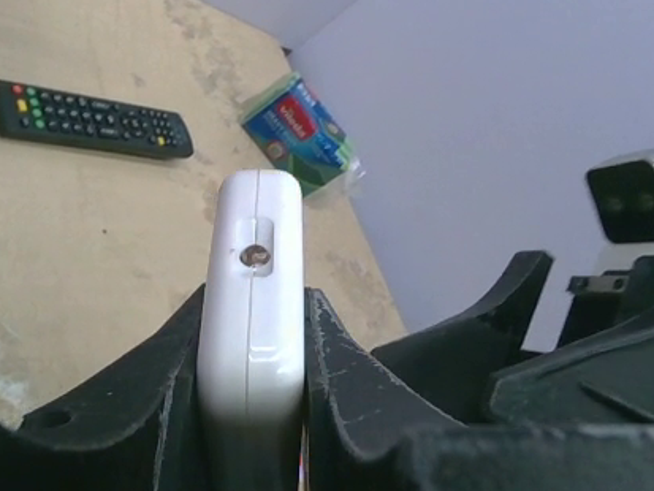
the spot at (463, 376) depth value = 28.3 centimetres
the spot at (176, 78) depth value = 64.8 centimetres
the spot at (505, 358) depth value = 29.7 centimetres
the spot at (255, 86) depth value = 79.2 centimetres
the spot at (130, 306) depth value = 45.5 centimetres
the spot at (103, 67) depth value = 55.8 centimetres
